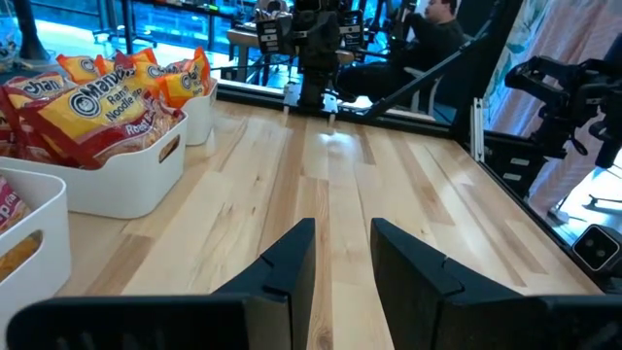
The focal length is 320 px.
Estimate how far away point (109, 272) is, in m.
0.269
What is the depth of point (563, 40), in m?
2.210
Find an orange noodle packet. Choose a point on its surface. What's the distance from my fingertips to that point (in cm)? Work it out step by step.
Where the fingertips would meet: at (343, 233), depth: about 11.0 cm
Orange noodle packet: at (102, 121), depth: about 28.3 cm
Ahead = object depth - fingertip depth = 28.3 - 11.0 = 17.3 cm
Right of the fingertips: about -20.2 cm
Down from the fingertips: about -7.1 cm
Total distance = sqrt(ahead^2 + right^2 + down^2) = sqrt(17.3^2 + (-20.2)^2 + (-7.1)^2) = 27.5 cm
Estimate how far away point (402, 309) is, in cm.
7.8
